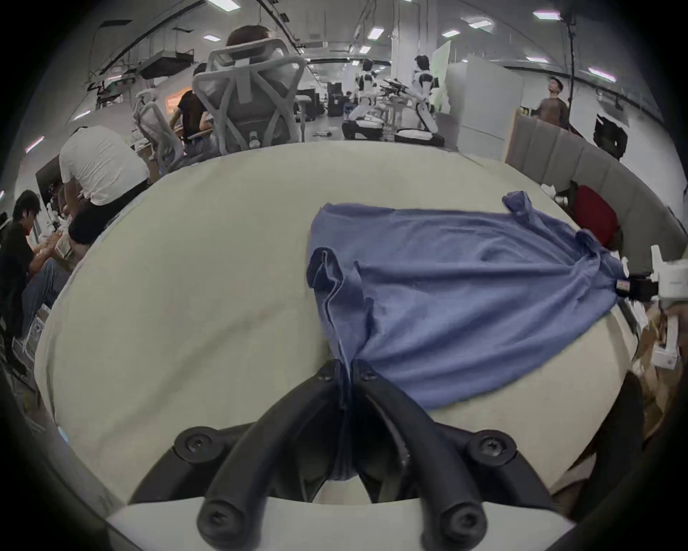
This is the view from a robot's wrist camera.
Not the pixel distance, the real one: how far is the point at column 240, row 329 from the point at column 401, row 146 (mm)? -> 916 mm
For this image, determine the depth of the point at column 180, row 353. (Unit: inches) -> Approximately 6 in.
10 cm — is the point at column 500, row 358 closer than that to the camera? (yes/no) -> No.
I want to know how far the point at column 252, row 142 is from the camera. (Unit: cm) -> Roughly 81 cm.
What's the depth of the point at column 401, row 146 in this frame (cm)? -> I'd say 76 cm.
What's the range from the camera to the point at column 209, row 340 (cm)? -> About 16 cm from the camera.
